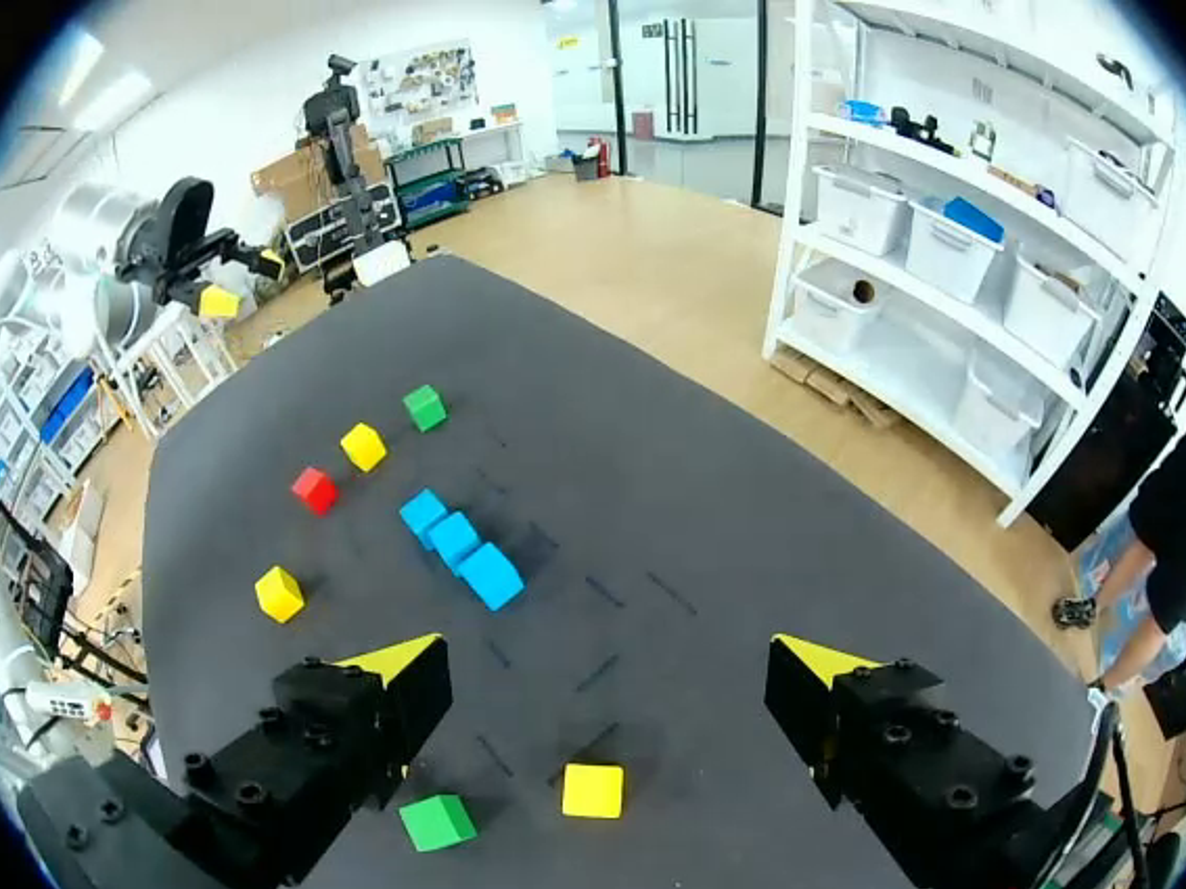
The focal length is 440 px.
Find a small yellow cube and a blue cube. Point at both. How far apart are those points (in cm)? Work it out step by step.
Small yellow cube: pixel (362, 444), depth ≈ 36.7 cm
Blue cube: pixel (492, 576), depth ≈ 28.0 cm
Difference across the image ≈ 18.9 cm
Depth difference = 36.7 - 28.0 = 8.7 cm
Total distance = √(difference across the image² + depth difference²) = √(18.9² + 8.7²) = 20.8 cm
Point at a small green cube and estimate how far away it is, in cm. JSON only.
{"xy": [436, 825], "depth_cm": 17.7}
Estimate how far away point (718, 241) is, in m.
2.29
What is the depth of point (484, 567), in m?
0.28
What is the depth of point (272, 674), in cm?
25.4
